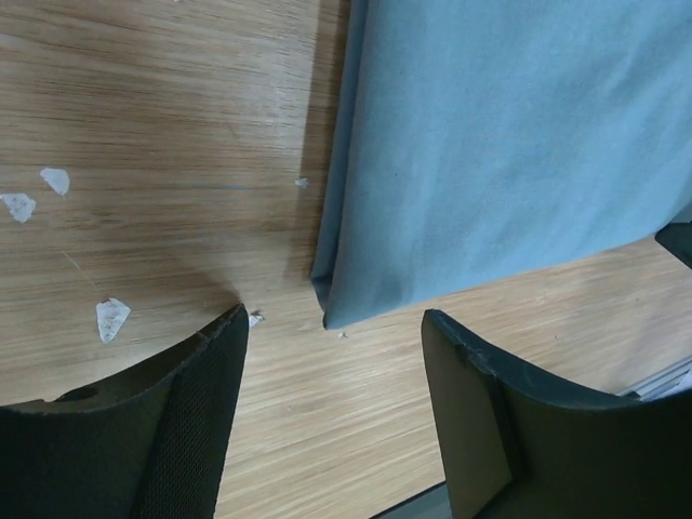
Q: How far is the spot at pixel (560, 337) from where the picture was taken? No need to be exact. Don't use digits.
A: Thirty-two centimetres.
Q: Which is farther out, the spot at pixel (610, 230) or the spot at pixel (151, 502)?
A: The spot at pixel (610, 230).
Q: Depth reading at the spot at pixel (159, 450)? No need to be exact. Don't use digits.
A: Seven centimetres.
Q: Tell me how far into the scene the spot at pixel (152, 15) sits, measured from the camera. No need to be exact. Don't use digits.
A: Nine centimetres.
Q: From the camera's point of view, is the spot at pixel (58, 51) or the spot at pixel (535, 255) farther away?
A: The spot at pixel (535, 255).
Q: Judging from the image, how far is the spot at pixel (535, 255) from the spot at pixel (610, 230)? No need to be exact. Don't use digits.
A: Six centimetres.
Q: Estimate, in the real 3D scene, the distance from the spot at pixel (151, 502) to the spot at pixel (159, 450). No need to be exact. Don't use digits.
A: One centimetre.
